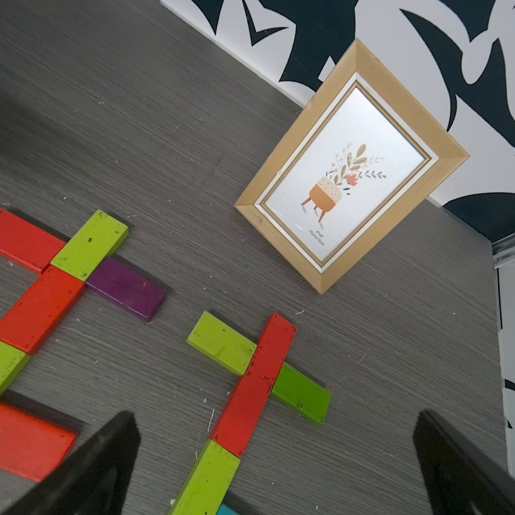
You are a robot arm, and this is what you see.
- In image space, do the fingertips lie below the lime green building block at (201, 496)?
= no
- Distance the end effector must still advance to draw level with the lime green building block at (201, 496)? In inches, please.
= 2.2
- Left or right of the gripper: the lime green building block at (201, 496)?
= left
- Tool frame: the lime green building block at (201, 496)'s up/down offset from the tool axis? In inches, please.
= 6.2 down
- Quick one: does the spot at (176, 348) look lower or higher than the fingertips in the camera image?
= higher
